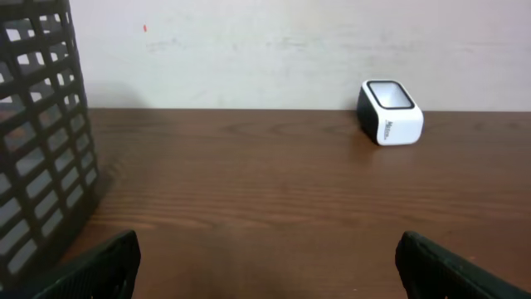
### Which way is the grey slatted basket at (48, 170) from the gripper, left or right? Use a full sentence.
In the photo, the grey slatted basket at (48, 170) is found to the left of the gripper.

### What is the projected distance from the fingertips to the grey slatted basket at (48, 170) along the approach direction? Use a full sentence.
The along-axis distance from the fingertips to the grey slatted basket at (48, 170) works out to 14.0 centimeters.

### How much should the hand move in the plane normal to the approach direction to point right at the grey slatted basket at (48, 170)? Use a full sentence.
To center the grey slatted basket at (48, 170) on the tool axis, the gripper moves 20.0 centimeters left and 5.2 centimeters down.

